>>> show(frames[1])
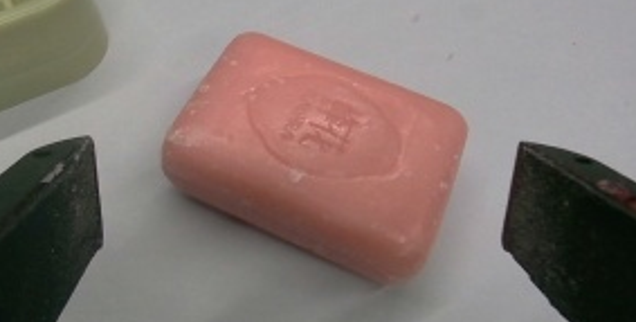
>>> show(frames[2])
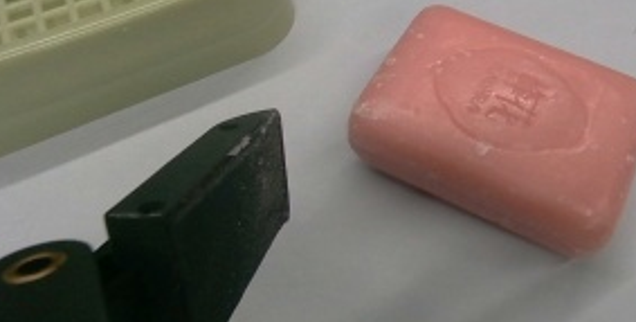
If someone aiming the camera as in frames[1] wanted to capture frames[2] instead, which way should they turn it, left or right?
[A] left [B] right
A
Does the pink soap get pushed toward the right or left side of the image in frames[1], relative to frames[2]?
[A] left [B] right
A
